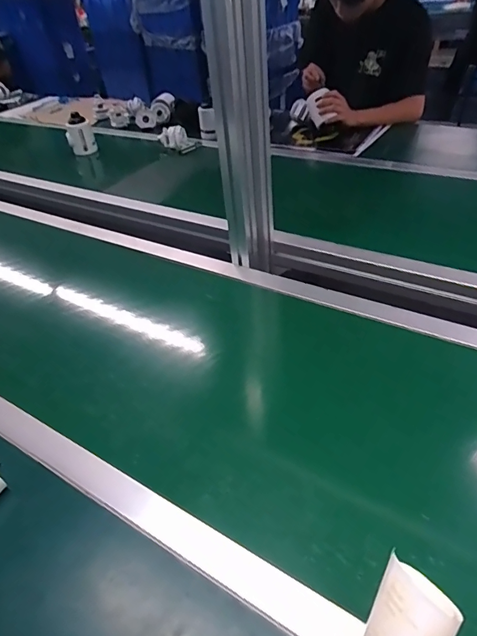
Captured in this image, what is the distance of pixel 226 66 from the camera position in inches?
23.70

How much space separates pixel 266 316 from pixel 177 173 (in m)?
0.751

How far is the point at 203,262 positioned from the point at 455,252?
1.123 metres

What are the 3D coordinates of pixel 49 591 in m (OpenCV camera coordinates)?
(-0.189, 0.272, 0.416)

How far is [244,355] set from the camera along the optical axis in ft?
3.287

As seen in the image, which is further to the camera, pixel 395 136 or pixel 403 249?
pixel 403 249

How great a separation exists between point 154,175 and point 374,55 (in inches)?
33.35

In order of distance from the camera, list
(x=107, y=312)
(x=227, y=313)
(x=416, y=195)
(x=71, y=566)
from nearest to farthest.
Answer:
(x=71, y=566) < (x=227, y=313) < (x=416, y=195) < (x=107, y=312)

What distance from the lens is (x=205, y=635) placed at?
378 mm

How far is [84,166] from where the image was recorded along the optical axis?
1.461 meters

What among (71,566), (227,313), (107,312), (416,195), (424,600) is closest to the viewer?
(424,600)

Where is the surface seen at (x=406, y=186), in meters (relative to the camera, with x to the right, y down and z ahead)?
(0.597, -0.466, 1.493)

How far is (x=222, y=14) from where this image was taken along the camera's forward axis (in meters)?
0.566

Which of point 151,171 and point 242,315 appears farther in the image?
point 151,171

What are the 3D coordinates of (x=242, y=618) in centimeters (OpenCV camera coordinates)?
(0.4, 27.8, 38.5)

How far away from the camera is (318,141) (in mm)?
1364

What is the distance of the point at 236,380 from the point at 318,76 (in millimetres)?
1017

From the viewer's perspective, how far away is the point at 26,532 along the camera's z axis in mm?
470

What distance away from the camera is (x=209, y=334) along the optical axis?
3.261 feet

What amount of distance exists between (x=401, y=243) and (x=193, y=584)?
1.433 metres

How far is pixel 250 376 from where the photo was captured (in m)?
1.037

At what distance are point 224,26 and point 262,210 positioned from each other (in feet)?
1.026

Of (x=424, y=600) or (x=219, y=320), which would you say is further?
(x=219, y=320)
